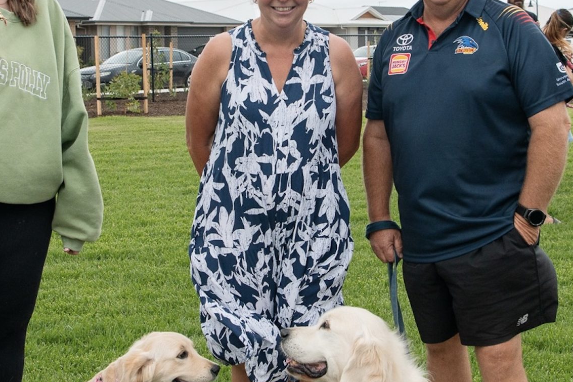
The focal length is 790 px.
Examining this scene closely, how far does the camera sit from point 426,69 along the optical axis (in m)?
3.03

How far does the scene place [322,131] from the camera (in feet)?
10.7

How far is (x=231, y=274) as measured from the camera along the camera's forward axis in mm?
3272

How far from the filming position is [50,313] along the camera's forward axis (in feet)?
17.3

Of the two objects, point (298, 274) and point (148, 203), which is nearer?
point (298, 274)

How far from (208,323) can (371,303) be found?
249 centimetres

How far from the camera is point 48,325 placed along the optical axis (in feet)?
16.6

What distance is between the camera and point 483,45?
9.69 feet

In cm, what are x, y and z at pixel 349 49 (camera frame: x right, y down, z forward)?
(26, -60, 336)

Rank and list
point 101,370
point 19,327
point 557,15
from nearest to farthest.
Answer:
1. point 19,327
2. point 101,370
3. point 557,15

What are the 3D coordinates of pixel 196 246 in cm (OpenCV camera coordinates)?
(-38, 24, 335)

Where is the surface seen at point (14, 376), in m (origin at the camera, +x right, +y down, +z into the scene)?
(-1.10, 0.75, 3.14)

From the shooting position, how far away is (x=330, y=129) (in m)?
3.30

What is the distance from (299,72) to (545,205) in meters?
1.08

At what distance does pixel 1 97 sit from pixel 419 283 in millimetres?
1763

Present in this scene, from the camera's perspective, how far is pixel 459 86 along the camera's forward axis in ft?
9.66

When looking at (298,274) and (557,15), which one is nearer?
(298,274)

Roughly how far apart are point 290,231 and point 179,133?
1195 centimetres

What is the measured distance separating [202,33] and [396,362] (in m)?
46.2

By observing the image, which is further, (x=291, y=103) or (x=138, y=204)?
(x=138, y=204)

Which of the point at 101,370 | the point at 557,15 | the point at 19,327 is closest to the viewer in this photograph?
the point at 19,327

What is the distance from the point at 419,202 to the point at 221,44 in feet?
3.42

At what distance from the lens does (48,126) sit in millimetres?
2883
